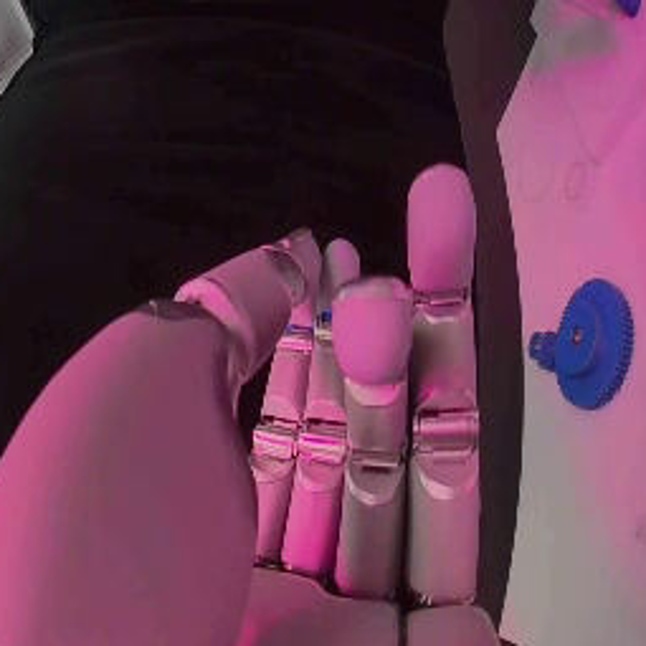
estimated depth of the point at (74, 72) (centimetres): 89.5
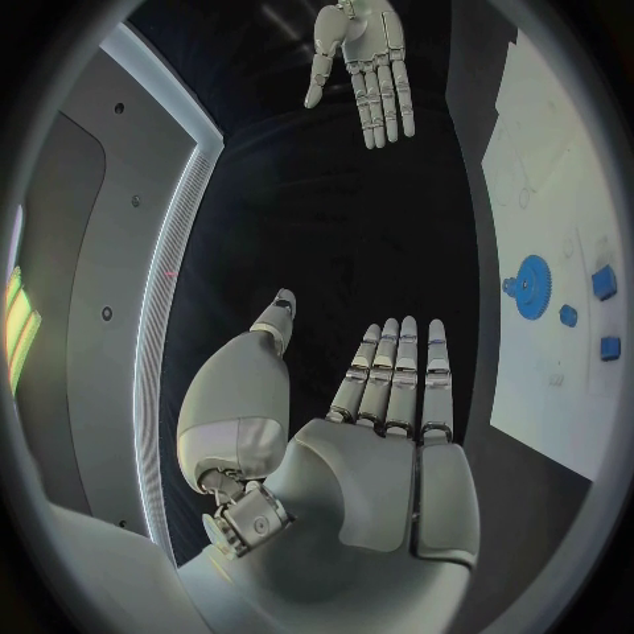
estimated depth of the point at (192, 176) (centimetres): 104.6
